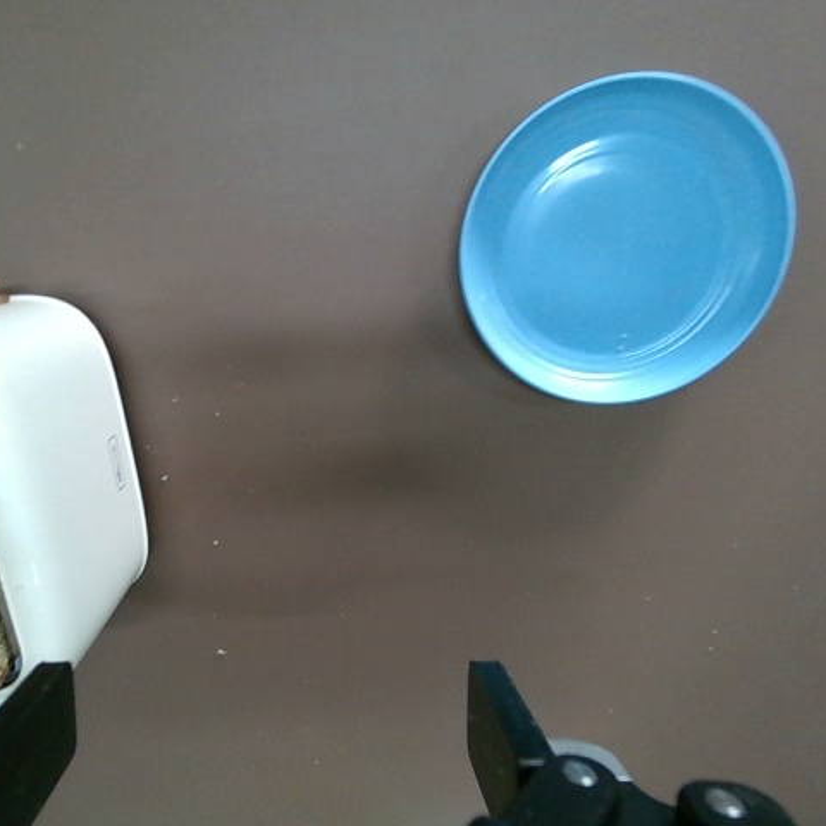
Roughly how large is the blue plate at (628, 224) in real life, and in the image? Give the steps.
True size: about 19.8 cm
Opposite edges: (517, 127), (738, 347)
Apparent size = sqrt((738 - 517)^2 + (347 - 127)^2) = 312 px
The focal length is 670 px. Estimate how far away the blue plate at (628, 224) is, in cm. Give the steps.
Distance from the camera = focal length * true size / apparent size = 670 * 19.8 / 312 = 42.5 cm
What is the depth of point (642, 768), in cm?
55.8
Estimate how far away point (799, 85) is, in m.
0.398
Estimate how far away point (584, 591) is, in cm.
51.1
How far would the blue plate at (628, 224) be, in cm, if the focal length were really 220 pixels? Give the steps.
Distance from the camera = focal length * true size / apparent size = 220 * 19.8 / 312 = 14.0 cm
